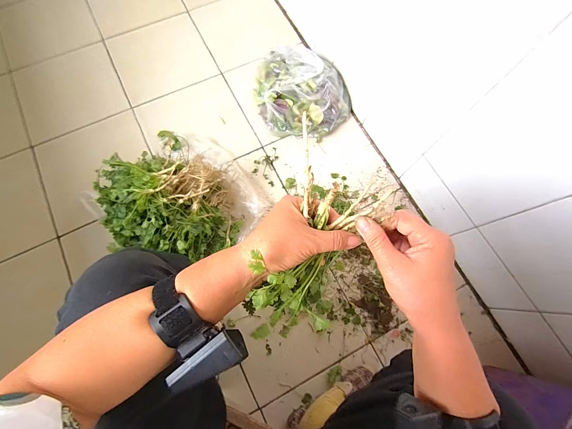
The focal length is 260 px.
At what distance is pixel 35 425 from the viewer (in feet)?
0.607

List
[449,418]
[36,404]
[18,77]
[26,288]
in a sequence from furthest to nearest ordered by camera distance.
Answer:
[18,77] > [26,288] > [449,418] > [36,404]

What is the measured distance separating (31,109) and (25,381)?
38.27 inches

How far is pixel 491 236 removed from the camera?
572 mm

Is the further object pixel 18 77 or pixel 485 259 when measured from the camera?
pixel 18 77

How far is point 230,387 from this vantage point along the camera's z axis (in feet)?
2.028

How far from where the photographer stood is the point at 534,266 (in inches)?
19.97

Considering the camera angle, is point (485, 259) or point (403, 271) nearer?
point (403, 271)

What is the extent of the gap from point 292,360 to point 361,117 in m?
0.709

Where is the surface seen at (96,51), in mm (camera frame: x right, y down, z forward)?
(-622, -535, 871)

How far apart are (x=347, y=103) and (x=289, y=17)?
1.400 ft

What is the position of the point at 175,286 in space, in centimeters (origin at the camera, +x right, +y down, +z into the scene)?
(-10.0, 6.5, 24.0)

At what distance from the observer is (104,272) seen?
0.983ft

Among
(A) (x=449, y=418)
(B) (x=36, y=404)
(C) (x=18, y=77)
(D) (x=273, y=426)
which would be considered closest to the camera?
(B) (x=36, y=404)

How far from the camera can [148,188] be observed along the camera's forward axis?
1.816 feet

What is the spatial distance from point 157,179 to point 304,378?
0.571 meters

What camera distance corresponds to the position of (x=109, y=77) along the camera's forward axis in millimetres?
849

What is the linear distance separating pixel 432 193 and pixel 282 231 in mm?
577

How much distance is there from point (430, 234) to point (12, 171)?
1.113m

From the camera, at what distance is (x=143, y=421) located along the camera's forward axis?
0.980 ft

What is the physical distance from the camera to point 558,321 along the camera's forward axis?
515mm

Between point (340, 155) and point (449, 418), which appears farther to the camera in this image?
point (340, 155)

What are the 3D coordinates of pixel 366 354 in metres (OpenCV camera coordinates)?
(0.198, 0.344, 0.648)
